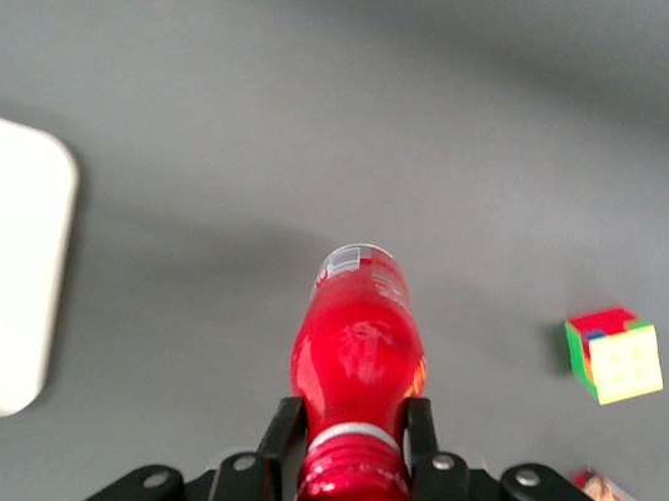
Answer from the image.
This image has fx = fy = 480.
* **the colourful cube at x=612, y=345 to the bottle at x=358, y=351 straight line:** 319 mm
